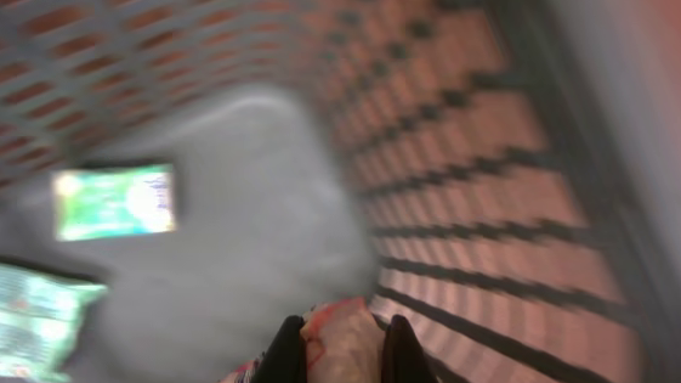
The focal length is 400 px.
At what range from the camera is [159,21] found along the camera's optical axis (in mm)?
205

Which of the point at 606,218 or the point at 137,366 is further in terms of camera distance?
the point at 137,366

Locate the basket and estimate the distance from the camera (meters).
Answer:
[484,163], 0.180 meters

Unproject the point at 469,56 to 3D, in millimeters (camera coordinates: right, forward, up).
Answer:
(50, 157, 53)

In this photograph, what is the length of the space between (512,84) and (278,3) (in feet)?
0.50

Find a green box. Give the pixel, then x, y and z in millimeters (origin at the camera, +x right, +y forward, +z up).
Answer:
[117, 202], at (-165, 285, -8)

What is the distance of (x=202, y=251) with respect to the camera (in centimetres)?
32.3

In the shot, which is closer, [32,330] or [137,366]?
[32,330]

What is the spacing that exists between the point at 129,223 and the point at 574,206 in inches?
11.10

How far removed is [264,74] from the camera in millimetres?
325

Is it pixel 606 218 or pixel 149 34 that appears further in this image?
pixel 149 34

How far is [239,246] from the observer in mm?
331

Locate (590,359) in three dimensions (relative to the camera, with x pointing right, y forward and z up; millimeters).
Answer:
(108, 170, -72)

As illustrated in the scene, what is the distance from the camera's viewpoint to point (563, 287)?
0.17m

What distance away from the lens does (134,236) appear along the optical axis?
31.1 cm

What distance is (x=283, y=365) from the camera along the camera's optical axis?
0.07 m

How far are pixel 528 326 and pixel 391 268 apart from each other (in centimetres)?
13.9

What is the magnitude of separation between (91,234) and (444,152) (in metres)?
0.26

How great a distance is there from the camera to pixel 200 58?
0.868 feet
